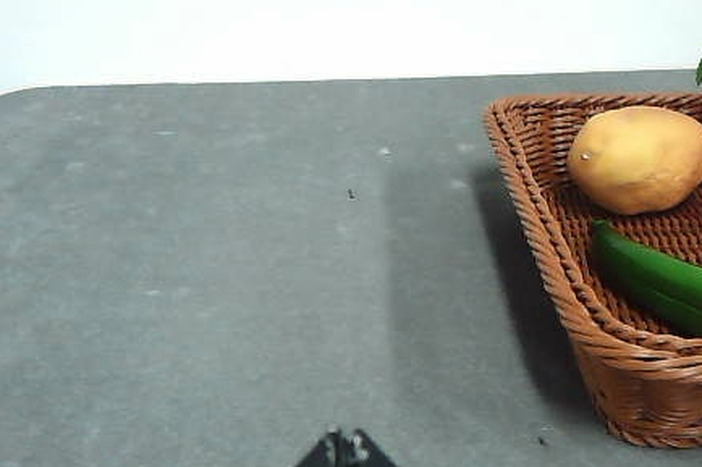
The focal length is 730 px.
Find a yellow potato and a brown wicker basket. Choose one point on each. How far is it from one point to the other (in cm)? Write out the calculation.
Yellow potato: pixel (636, 159), depth ~ 40.4 cm
Brown wicker basket: pixel (662, 387), depth ~ 25.1 cm
Offset across the image ~ 12.0 cm
Depth offset = 40.4 - 25.1 = 15.3 cm
Straight-line distance = sqrt(offset across the image**2 + depth offset**2) = sqrt(12.0**2 + 15.3**2) = 19.4 cm
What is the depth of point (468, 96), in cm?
67.9
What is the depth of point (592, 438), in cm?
29.9
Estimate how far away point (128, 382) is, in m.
0.334
